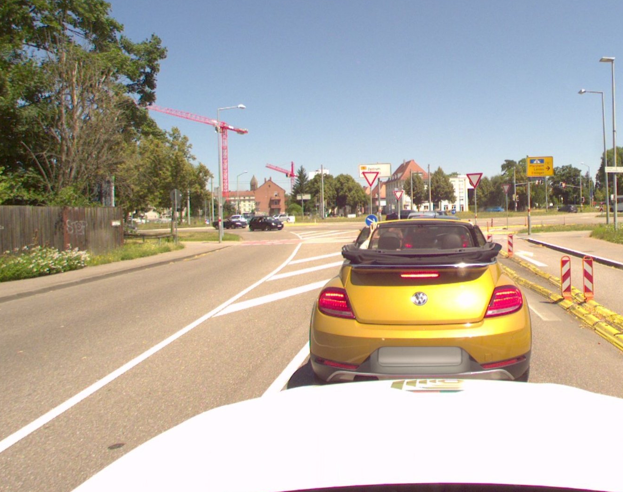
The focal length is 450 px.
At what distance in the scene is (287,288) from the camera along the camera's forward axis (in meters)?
9.95

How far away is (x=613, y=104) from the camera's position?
17.5m

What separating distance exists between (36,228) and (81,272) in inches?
79.0

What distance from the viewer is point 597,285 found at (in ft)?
25.8

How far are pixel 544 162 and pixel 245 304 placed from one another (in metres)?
20.8

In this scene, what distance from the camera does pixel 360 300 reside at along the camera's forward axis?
350 centimetres

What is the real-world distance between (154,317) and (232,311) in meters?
1.18

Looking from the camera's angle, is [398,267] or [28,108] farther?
[28,108]

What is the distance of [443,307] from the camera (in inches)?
128

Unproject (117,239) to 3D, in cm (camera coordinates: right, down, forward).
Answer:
(-729, -35, 2058)

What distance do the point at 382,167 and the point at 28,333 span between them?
786 inches

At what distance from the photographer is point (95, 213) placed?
19.2 metres

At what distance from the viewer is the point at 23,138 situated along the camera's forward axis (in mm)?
19708

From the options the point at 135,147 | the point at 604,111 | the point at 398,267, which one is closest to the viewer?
the point at 398,267

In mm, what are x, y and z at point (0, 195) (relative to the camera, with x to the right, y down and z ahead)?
(-8802, -1582, 16024)

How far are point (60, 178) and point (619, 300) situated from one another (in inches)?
896

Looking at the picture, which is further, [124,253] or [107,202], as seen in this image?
[107,202]

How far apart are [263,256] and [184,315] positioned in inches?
413

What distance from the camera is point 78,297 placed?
1113 cm

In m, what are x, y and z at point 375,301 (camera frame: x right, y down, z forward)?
(0.52, 0.41, 3.45)

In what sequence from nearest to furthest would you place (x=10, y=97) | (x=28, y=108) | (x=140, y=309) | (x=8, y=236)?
(x=140, y=309) → (x=8, y=236) → (x=10, y=97) → (x=28, y=108)

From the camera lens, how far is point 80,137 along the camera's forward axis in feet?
66.1
